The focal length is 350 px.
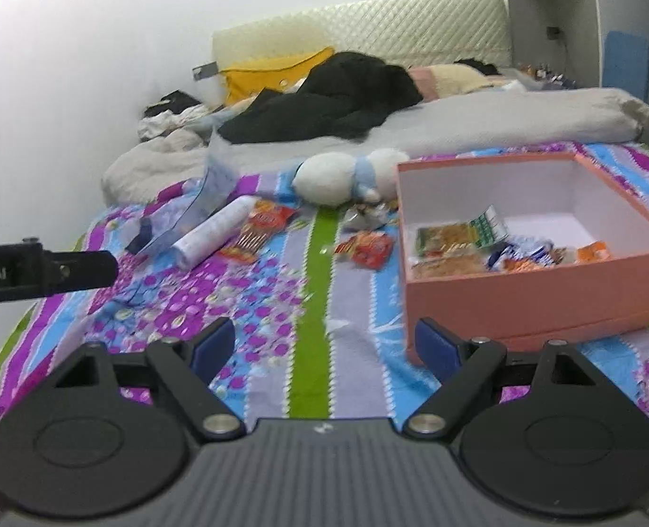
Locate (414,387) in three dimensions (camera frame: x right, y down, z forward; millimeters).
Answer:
(93, 130, 341)

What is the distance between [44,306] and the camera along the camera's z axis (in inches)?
22.57

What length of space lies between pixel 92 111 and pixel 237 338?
1578 mm

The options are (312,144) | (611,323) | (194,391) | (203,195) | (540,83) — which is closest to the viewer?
(194,391)

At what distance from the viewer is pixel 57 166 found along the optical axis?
1.11 m

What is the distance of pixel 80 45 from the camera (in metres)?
1.13

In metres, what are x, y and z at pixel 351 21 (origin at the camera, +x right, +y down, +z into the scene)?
(0.158, -1.371, 1.659)

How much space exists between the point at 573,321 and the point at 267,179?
656mm

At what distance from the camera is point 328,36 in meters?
1.71

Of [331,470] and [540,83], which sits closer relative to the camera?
[331,470]

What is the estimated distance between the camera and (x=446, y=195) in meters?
0.56

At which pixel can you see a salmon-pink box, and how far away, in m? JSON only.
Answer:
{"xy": [532, 296], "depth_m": 0.291}

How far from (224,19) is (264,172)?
165.2 centimetres

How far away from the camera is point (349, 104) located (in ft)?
3.19

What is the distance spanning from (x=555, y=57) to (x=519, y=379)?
248.1 centimetres

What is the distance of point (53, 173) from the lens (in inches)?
43.00

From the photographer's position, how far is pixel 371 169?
621 millimetres

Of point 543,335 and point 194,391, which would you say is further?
point 543,335
